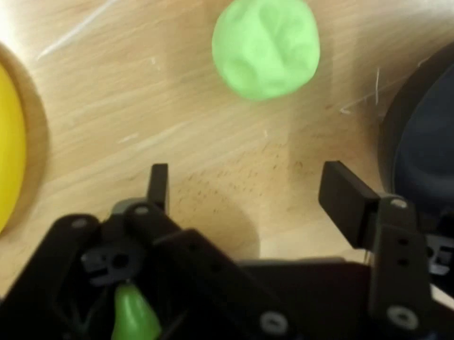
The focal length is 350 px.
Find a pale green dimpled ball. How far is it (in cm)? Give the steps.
Pixel: (265, 40)
Opposite edges: (212, 50), (319, 50)
Span in pixels = 319 - 212 = 107 px
Real span ~ 7.0 cm
Distance from the camera = focal length * real span / span in pixels = 350 * 7.0 / 107 = 22.9 cm
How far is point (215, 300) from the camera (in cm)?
7.2
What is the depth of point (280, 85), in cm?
23.4
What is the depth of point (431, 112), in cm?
26.5
